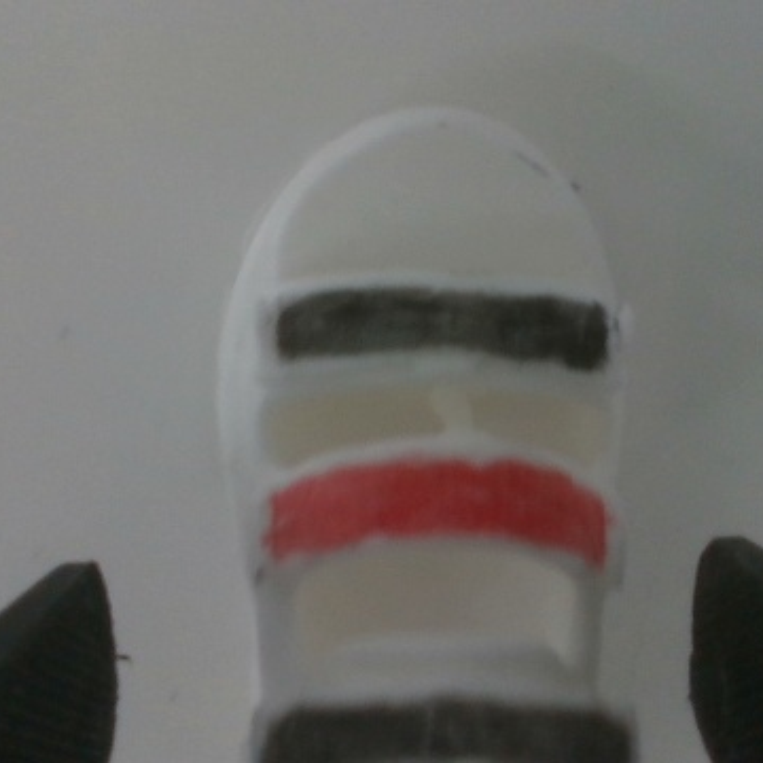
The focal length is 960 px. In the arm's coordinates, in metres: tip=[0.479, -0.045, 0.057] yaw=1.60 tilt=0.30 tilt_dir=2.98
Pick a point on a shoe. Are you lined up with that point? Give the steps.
Shoe: at (433, 509)
Where the gripper would land: (422, 616)
Offset right in the image ≈ 0.000 m
Offset up in the image ≈ 0.017 m
Image right, in the arm's axes = (cos(yaw), sin(yaw)) = (cos(1.60), sin(1.60)) = (-0.029, 1.000)
Image up, in the arm's axes = (-sin(yaw), cos(yaw)) = (-1.000, -0.029)
Move = offset right × image right + offset up × image up = 0.000 × (-0.029, 1.000) + 0.017 × (-1.000, -0.029) = (-0.017, 0.000) m
New position = tip + move = (0.479, -0.045) + (-0.017, 0.000) = (0.462, -0.045) m
Distance to move = √((-0.017)² + 0.000²) = 0.017 m
Lined up (within 0.02 m)? 0.017 < 0.02, so yes
